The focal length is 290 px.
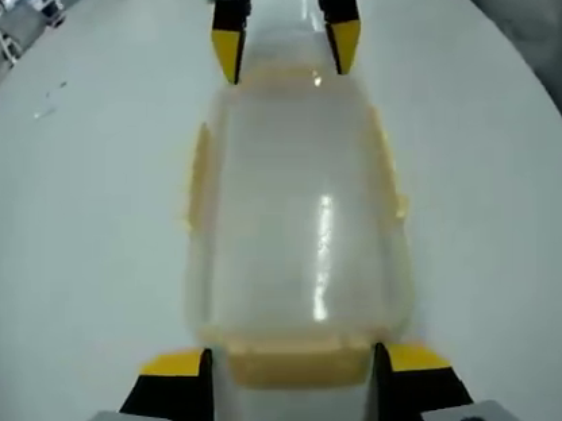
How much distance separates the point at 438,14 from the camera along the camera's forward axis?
247 mm

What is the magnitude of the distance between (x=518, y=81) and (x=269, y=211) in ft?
0.883

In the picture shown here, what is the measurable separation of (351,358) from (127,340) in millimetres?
122

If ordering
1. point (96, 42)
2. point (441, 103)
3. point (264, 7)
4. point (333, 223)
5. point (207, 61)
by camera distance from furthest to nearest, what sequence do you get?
point (96, 42), point (264, 7), point (207, 61), point (441, 103), point (333, 223)

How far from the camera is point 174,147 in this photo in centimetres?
19.1

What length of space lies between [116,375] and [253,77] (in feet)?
0.756

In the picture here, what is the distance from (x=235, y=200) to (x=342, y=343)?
0.096 meters

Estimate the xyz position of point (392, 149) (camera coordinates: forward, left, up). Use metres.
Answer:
(0.166, -0.069, 0.039)

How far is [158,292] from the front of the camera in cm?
14.6

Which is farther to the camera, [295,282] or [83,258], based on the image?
[83,258]

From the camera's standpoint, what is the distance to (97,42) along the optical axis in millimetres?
336

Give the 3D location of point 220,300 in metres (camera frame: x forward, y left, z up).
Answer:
(0.139, 0.031, -0.045)

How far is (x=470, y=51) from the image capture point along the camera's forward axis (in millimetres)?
208

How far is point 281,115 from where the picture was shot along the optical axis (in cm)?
18.7

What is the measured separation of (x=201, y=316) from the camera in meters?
0.137

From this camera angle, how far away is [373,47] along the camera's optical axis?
0.712ft

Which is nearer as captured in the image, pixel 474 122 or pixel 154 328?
pixel 154 328

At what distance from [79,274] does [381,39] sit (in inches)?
12.39

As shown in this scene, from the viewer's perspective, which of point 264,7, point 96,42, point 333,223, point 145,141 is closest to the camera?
point 333,223

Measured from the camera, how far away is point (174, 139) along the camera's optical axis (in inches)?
7.65

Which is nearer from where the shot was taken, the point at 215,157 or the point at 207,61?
the point at 215,157

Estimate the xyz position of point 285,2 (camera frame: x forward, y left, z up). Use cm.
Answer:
(28.1, -0.2, 25.3)

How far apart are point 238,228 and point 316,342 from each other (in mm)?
72
